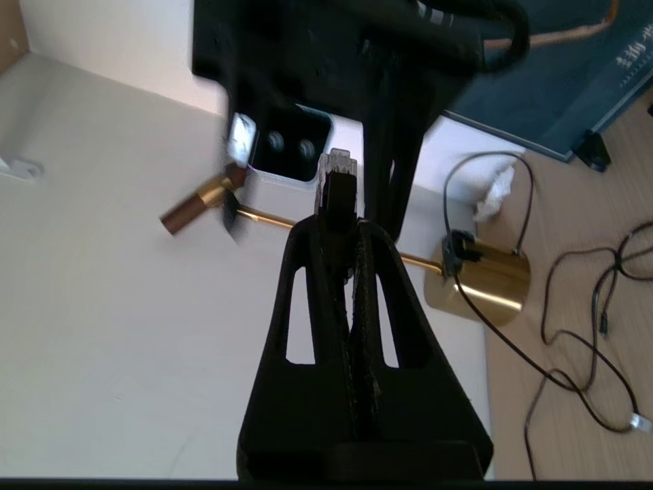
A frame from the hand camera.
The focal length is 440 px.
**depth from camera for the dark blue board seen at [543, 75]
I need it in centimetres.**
About 53.3 centimetres.

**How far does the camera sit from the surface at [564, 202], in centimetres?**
I'd estimate 60.1 centimetres.

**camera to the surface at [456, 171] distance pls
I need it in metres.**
I'd estimate 0.790 metres.

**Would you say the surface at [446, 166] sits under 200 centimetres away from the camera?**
yes

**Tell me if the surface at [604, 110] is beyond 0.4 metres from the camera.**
yes

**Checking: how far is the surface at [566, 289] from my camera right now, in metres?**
It's about 0.546 metres away.

